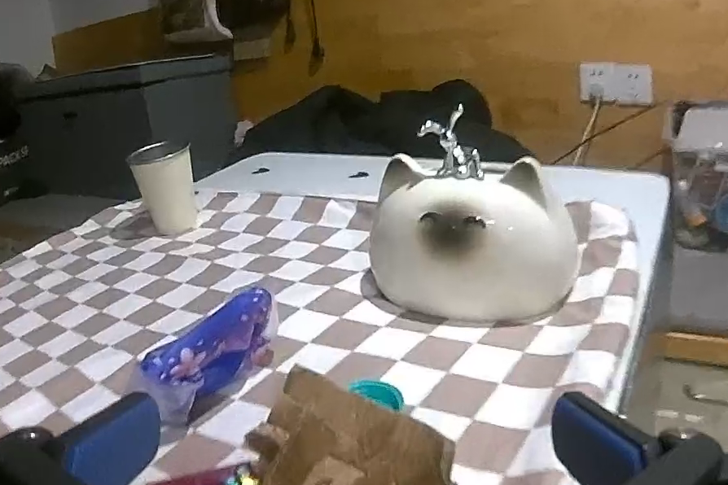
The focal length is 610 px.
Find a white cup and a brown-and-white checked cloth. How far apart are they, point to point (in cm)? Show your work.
White cup: at (160, 166), depth ≈ 70.1 cm
Brown-and-white checked cloth: at (42, 342), depth ≈ 51.3 cm
Gap across the image ≈ 19.7 cm
Depth gap = 70.1 - 51.3 = 18.8 cm
Distance = √(gap across the image² + depth gap²) = √(19.7² + 18.8²) = 27.2 cm
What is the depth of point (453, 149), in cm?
47.6
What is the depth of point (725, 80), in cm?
114.0
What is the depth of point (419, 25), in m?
1.465
